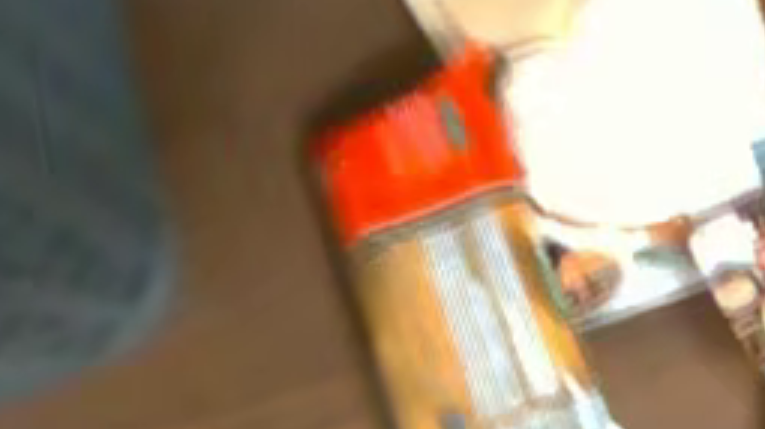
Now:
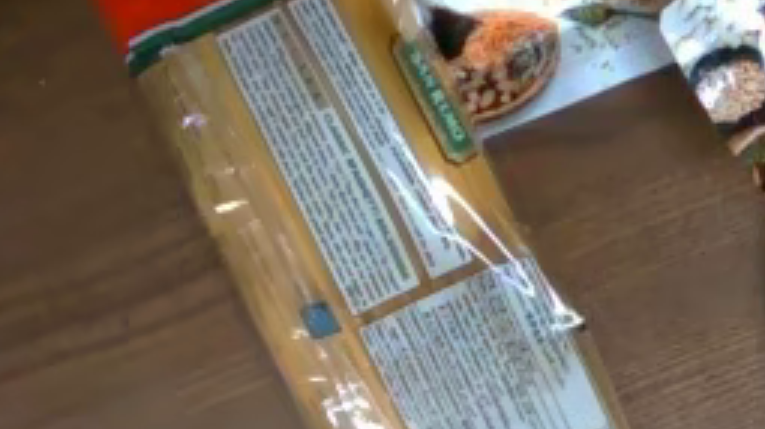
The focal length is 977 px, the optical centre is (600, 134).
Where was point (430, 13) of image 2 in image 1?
[546, 242]
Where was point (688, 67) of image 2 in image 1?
[710, 279]
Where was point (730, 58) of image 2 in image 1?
[732, 271]
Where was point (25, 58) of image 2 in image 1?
[263, 259]
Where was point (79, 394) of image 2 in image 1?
out of view
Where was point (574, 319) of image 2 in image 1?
out of view
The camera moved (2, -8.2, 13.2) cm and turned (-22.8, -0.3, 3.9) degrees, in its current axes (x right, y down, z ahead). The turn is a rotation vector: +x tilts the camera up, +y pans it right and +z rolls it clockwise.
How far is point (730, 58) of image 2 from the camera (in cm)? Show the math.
Match in image 1: (732, 271)
Lens distortion: small
Corrected for the turn = (732, 271) rotated by (22.8, 0.3, -3.9) degrees = (736, -134)
Shift in y = -134 - 58 = -192 px
Pixels from centre = -134 - 134 = -268 px
Depth = (focal length * move down - pixels from centre * move ahead) / shift = (977 * (-8.2) - (-268) * 13.2) / (-192) = (-8011.4 - (-3537.6)) / (-192) = -4473.8 / (-192) = 23.3 cm
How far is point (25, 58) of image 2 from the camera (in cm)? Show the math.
Match in image 1: (263, 259)
Lens distortion: small
Corrected for the turn = (263, 259) rotated by (22.8, 0.3, -3.9) degrees = (256, -113)
Shift in x = 256 - 25 = 231 px
Pixels from centre = 256 - 600 = -344 px
Depth = (focal length * move right - pixels from centre * move ahead) / shift = (977 * 2 - (-344) * 13.2) / 231 = (1954 - (-4540.8)) / 231 = 6494.8 / 231 = 28.1 cm
